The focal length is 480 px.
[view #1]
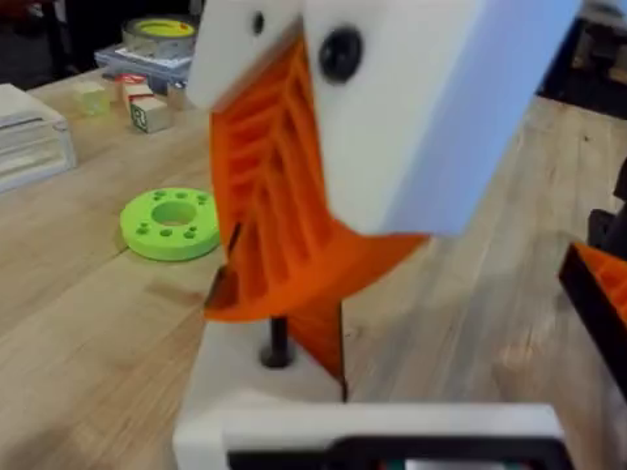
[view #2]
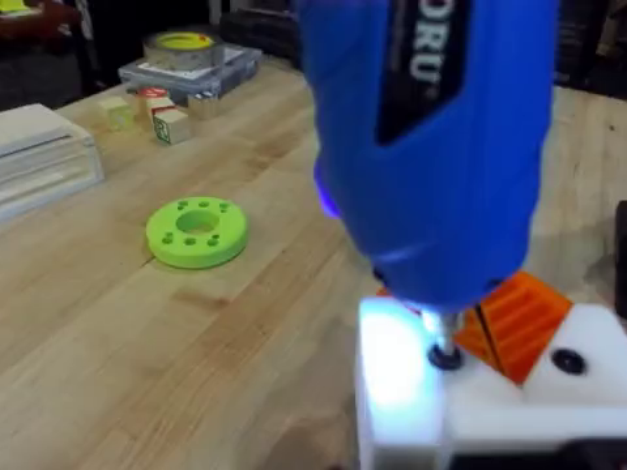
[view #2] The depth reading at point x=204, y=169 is 55.1 centimetres.
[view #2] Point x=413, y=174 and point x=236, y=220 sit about 35.7 centimetres from each other.
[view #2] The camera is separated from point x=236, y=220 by 44.6 centimetres.
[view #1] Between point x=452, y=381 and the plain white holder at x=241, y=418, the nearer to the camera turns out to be the plain white holder at x=241, y=418.
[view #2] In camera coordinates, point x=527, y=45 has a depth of 9.4 centimetres.
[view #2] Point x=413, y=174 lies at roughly 10.0 centimetres from the camera.
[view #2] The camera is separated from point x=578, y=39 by 153.3 centimetres.
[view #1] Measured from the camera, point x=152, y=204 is 43.6 centimetres away.
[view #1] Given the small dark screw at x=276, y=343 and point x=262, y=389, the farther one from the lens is the small dark screw at x=276, y=343.
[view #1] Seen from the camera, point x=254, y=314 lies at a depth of 13.2 centimetres.
